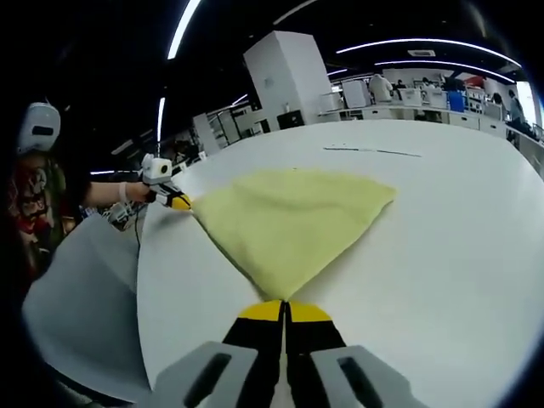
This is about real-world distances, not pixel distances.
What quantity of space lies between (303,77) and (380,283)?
3.211 meters

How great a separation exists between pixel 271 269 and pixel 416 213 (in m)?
0.180

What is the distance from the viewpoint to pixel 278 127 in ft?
9.973

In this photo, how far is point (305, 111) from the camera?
2.499 m

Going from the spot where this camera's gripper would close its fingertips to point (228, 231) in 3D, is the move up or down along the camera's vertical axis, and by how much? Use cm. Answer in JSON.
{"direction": "up", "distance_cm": 3.5}

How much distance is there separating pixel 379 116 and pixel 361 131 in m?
1.731

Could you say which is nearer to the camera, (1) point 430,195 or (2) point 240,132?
(1) point 430,195

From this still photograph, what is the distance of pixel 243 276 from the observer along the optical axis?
18.2cm

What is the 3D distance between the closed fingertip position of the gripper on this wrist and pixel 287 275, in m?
0.024

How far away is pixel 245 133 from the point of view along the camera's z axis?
5.662 meters

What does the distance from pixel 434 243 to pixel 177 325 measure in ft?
0.924

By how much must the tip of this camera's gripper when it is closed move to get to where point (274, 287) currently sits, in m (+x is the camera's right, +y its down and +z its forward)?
(-0.017, 0.005, 0.018)

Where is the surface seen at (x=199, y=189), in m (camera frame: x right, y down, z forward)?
(-0.293, -0.101, 0.588)

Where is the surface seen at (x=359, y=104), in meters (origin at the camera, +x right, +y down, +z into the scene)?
(1.063, -1.519, 1.904)

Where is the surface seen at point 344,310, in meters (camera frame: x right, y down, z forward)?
(0.049, 0.072, 0.119)

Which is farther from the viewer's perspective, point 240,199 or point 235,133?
point 235,133

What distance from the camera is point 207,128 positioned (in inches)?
201.89

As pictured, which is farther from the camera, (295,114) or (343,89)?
(295,114)

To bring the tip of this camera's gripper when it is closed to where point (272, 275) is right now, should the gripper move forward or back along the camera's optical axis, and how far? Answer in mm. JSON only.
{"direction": "forward", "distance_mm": 29}

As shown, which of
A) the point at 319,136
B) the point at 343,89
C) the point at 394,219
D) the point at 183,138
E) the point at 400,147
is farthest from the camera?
the point at 183,138

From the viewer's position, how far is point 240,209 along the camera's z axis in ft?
0.973

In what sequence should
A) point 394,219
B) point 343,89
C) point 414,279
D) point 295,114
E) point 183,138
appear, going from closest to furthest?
1. point 414,279
2. point 394,219
3. point 343,89
4. point 295,114
5. point 183,138

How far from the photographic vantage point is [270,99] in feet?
9.014

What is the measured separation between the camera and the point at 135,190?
0.370 meters

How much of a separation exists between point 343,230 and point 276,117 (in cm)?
300.1

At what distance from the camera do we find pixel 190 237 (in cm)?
29.8

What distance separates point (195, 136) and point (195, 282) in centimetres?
618.6
